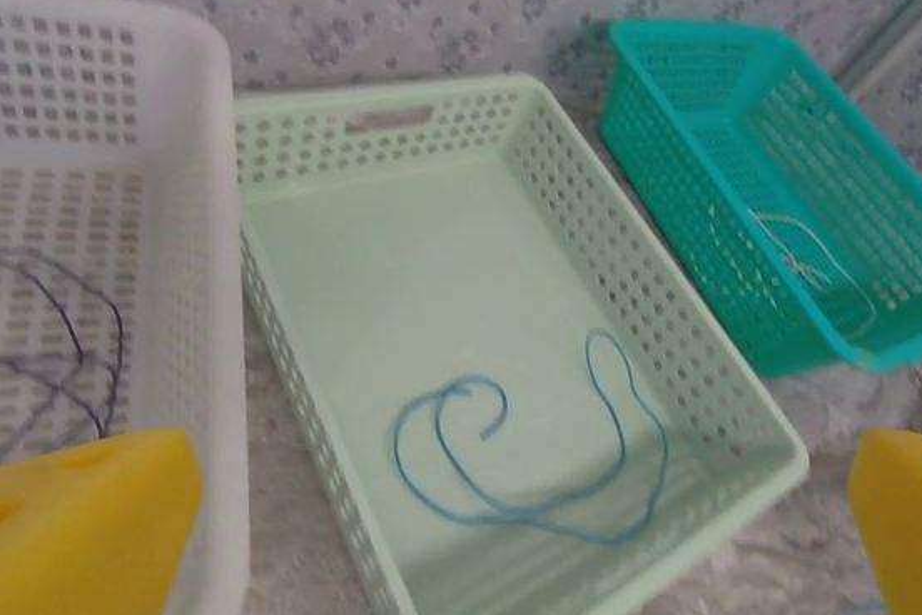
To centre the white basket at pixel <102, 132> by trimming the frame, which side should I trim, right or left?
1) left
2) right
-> 2
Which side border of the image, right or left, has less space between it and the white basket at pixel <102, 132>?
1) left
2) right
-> 1
